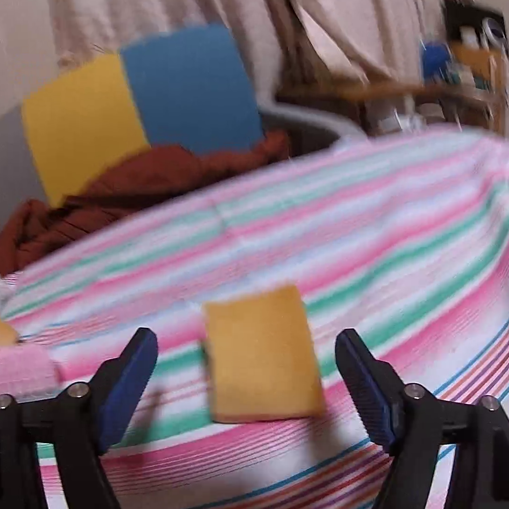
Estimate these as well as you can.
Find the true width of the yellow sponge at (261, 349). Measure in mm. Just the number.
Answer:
51
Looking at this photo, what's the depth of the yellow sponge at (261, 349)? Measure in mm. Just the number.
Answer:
135
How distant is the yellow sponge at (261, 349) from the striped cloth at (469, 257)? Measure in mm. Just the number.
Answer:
182
